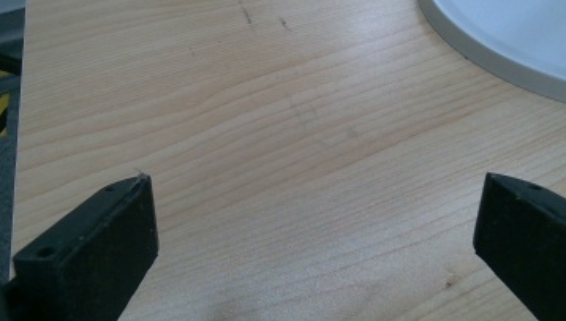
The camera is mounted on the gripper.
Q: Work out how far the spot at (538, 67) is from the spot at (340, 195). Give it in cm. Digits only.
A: 13.0
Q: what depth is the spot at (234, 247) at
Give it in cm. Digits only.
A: 14.9
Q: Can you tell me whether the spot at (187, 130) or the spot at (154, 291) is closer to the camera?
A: spot at (154, 291)
